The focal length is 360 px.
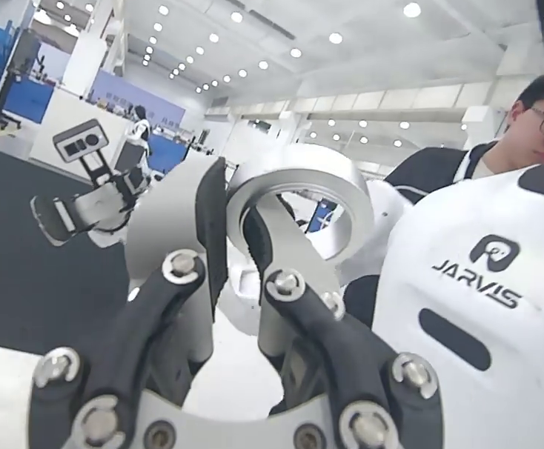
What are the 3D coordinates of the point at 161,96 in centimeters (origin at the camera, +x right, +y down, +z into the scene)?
(-218.6, -254.9, 671.5)

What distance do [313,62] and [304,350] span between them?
8.447 metres

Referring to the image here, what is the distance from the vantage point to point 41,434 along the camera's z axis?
0.203 feet

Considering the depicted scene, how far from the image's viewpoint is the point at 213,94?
707.2 centimetres

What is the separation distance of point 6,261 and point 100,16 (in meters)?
6.836

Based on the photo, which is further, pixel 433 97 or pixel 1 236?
pixel 433 97

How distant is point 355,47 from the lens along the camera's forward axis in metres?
7.026

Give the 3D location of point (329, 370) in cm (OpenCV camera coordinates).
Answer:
(1.2, 3.0, 7.6)

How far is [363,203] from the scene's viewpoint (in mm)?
129

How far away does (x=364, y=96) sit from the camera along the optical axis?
766.1cm

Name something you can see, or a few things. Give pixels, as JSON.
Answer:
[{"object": "wide silver metal ring", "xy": [319, 213]}]

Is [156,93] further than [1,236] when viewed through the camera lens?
Yes

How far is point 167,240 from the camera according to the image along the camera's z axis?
98 mm

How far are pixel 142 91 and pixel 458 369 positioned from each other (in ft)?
23.485

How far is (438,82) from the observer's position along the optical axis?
7038 mm

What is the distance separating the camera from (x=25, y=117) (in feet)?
19.488

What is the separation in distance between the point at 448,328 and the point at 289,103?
788.2 cm

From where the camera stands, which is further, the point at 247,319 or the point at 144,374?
the point at 247,319
